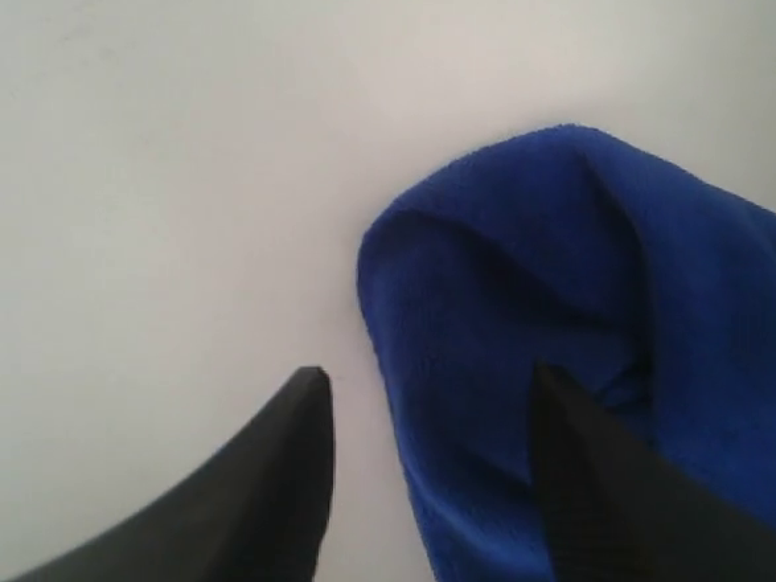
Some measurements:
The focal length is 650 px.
Need depth of the blue towel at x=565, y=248 from the camera. In inches, please. A rough figure will do. 7 inches
Is the blue towel within 0.7 inches of the gripper's line of approach? no
